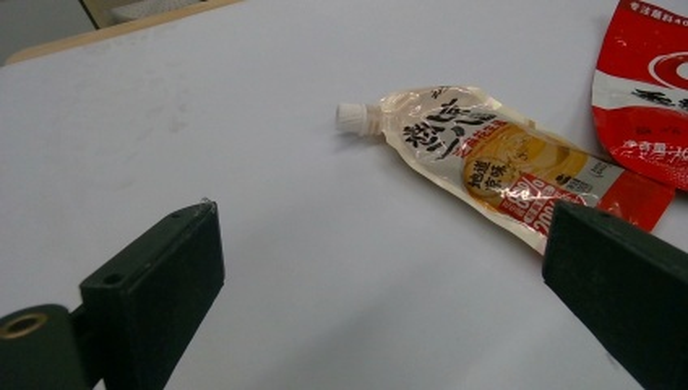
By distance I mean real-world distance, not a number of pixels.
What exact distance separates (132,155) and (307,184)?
122 mm

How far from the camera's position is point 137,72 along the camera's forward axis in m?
0.298

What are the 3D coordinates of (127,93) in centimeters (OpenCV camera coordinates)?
(-17.1, -8.0, 27.7)

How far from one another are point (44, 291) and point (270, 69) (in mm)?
210

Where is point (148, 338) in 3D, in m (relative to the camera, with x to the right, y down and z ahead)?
(-0.035, 0.026, 0.062)

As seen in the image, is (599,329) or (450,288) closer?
(599,329)

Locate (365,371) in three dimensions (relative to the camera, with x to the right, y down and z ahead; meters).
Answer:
(0.009, 0.069, 0.137)

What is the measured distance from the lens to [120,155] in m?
0.229

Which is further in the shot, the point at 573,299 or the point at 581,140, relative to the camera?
the point at 581,140

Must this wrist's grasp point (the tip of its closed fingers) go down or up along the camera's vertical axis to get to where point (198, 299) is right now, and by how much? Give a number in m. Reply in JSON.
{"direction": "down", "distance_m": 0.017}

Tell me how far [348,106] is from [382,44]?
0.124m

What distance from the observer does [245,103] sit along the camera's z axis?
10.22 inches

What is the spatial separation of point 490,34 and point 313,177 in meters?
0.220

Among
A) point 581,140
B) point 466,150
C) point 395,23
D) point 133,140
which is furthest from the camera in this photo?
point 395,23

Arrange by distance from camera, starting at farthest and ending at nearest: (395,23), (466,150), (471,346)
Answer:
1. (395,23)
2. (466,150)
3. (471,346)

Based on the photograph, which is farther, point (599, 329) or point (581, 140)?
point (581, 140)

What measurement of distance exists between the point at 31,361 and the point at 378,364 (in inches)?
4.52

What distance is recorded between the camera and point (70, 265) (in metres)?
0.176

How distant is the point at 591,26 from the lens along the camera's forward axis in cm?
30.6

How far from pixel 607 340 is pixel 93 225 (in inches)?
8.96

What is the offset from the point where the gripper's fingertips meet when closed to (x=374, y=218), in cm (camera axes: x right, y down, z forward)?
(0.6, 0.6, 7.2)

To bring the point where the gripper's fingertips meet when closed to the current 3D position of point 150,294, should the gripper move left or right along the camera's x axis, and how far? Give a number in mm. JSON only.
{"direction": "left", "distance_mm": 45}

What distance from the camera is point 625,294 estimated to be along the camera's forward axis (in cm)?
7.0

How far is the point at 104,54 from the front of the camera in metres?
0.323

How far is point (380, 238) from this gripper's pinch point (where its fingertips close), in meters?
0.067

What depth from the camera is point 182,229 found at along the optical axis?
7.7 cm

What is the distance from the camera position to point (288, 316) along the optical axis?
0.153 meters
